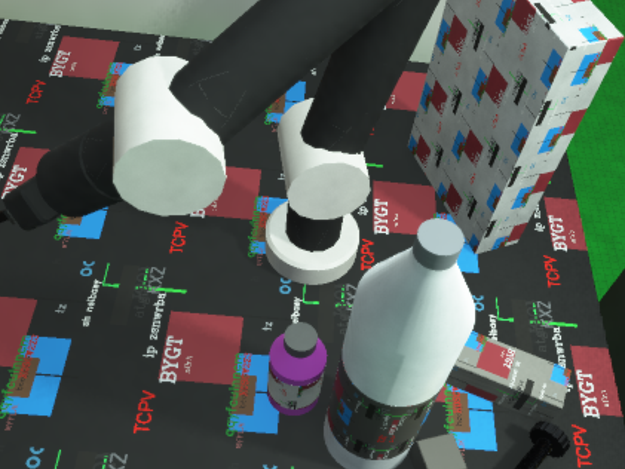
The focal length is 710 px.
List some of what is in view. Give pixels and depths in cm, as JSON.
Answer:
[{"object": "bottle", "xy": [398, 351], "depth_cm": 48.1}, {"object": "box", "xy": [508, 91], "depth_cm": 71.3}, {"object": "block", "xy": [437, 460], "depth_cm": 63.7}, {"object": "bolt", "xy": [536, 454], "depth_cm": 66.1}]

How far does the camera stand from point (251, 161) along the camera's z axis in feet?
2.98

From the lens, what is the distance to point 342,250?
786 mm

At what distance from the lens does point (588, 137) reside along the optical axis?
235.7 cm

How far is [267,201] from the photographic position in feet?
2.85

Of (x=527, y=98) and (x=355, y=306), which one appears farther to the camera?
(x=527, y=98)

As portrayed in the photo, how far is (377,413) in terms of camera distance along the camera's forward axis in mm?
556

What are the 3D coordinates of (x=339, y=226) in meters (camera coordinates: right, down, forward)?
(0.029, -0.008, 0.771)

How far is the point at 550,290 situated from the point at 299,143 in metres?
0.35

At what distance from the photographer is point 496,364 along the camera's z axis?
70.3 centimetres

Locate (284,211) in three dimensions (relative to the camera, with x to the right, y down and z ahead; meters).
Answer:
(-0.032, -0.026, 0.815)

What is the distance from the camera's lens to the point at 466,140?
2.644 ft

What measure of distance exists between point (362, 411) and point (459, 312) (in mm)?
138

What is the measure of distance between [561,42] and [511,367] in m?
0.31

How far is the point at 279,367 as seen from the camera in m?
0.64

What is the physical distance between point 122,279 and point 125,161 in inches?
11.87
